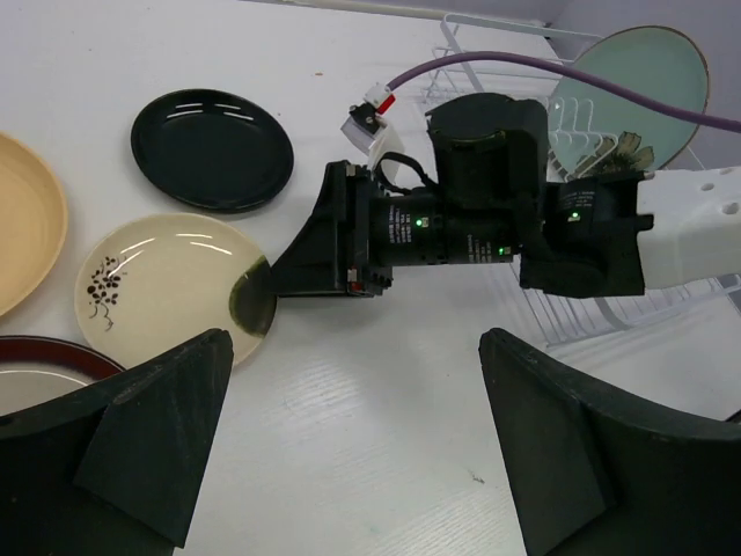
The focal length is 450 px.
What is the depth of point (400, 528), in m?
0.35
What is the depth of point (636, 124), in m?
0.57
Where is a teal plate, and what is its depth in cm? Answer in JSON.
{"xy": [654, 63], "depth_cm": 54.9}
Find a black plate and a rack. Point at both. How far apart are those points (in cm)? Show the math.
Black plate: pixel (210, 147), depth ≈ 44.3 cm
Rack: pixel (564, 319), depth ≈ 51.9 cm
Difference in the image plane ≈ 41.8 cm
Depth difference = 51.9 - 44.3 = 7.6 cm
Total distance = √(difference in the image plane² + depth difference²) = √(41.8² + 7.6²) = 42.5 cm
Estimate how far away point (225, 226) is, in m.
0.40
